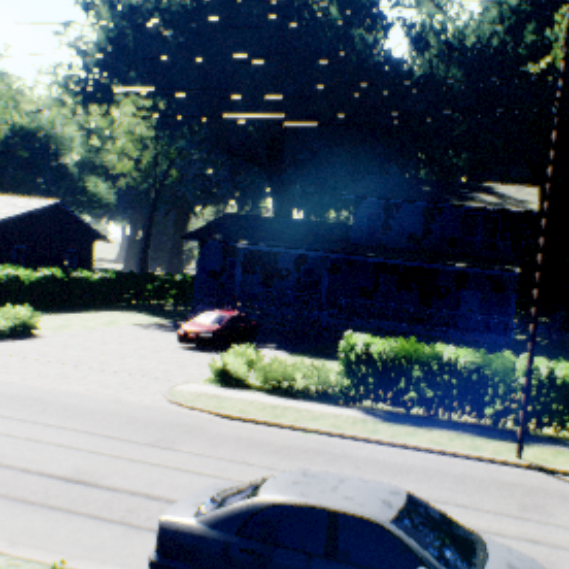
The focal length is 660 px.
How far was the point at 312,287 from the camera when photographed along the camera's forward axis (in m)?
41.3

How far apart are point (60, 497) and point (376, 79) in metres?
44.3

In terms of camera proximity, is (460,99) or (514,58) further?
(460,99)

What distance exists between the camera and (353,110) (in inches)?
1893

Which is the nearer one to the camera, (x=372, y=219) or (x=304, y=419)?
(x=304, y=419)

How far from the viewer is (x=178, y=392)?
66.2 ft

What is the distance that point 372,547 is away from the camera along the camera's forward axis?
7106mm

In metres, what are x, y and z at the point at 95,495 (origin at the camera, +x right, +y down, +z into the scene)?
(-3.10, 3.59, 11.70)

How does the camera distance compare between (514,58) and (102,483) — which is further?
(514,58)

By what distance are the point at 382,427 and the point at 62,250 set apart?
36.0 meters

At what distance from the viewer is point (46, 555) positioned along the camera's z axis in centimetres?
942

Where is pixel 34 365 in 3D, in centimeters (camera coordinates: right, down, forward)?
(-794, 266, 2279)

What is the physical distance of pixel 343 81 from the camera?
51.1 metres

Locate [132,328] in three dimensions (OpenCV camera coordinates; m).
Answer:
(-7.62, 2.32, 35.85)

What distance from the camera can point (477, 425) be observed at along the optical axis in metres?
19.4

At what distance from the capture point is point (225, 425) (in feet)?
56.3

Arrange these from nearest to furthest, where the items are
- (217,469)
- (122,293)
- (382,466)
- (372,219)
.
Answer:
1. (217,469)
2. (382,466)
3. (372,219)
4. (122,293)

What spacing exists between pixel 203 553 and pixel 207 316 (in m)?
24.4

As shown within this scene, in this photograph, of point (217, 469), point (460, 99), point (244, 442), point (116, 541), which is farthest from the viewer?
point (460, 99)

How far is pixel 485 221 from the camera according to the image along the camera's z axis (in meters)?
42.1

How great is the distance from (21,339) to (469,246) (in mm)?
27042

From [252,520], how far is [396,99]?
163 feet

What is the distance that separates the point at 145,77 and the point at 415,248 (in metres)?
35.4
